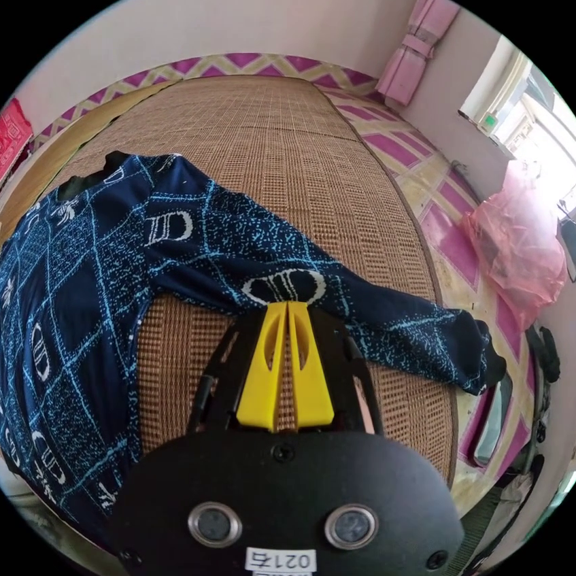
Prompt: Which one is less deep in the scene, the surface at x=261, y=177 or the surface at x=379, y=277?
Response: surface at x=379, y=277

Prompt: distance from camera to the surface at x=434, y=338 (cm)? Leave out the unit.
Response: 16.7

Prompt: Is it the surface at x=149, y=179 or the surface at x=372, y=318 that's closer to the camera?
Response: surface at x=372, y=318

